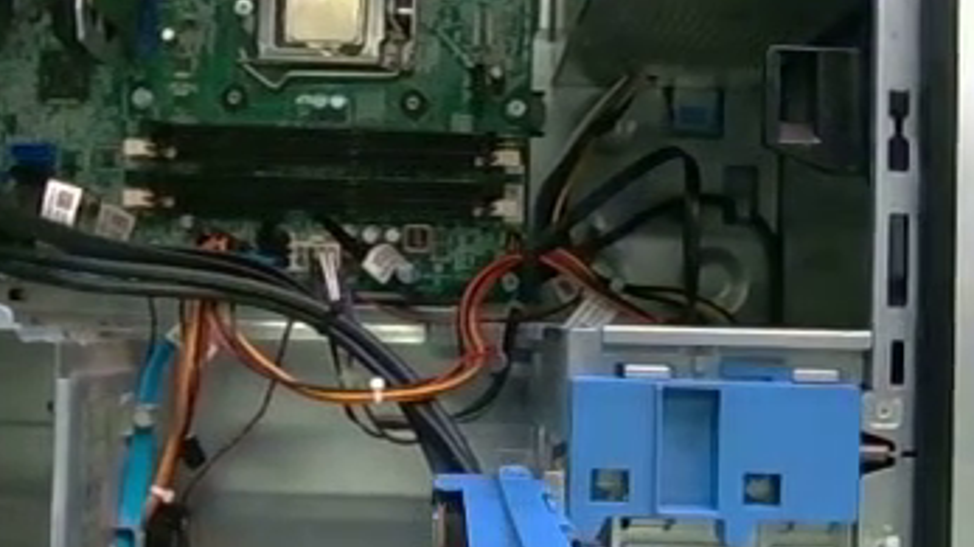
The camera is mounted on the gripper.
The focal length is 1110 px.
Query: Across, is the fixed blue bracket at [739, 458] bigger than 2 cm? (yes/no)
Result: yes
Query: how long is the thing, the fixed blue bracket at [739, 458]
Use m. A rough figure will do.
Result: 0.08 m end to end.
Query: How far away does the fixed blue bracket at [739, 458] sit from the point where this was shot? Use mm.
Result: Approximately 308 mm.
